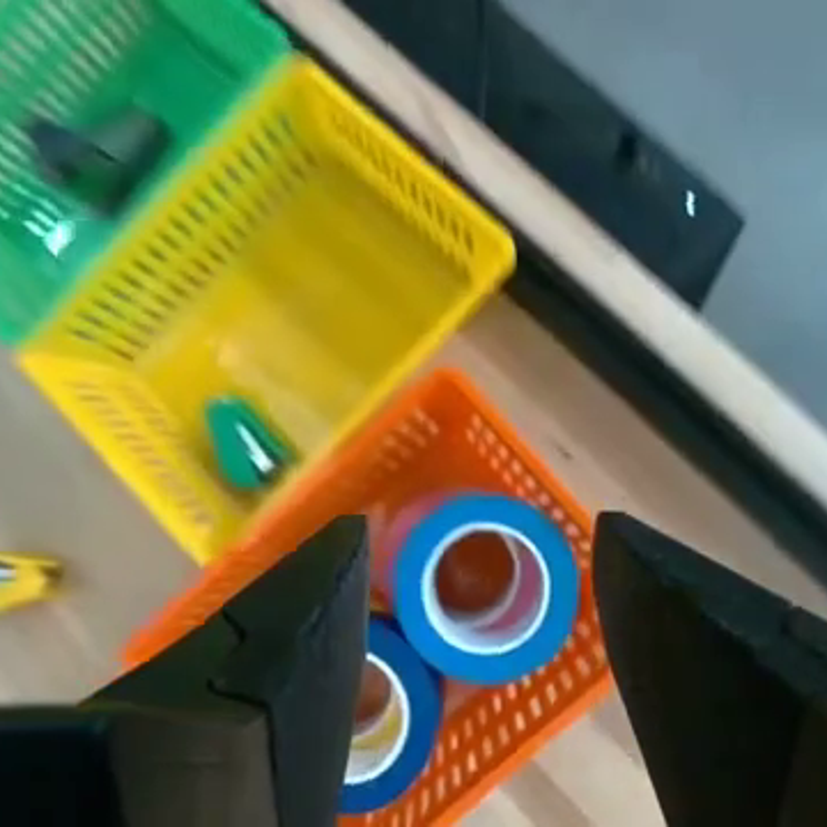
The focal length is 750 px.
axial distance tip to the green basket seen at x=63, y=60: 26 centimetres
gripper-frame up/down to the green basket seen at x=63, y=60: 9 centimetres up
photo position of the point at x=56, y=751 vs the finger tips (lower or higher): Lower
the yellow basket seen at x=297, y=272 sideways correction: 6 centimetres to the left
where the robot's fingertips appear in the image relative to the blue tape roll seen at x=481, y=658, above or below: Above
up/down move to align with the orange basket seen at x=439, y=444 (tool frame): 6 centimetres down
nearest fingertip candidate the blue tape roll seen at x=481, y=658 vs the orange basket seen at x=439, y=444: The blue tape roll
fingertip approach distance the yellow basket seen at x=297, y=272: 22 centimetres
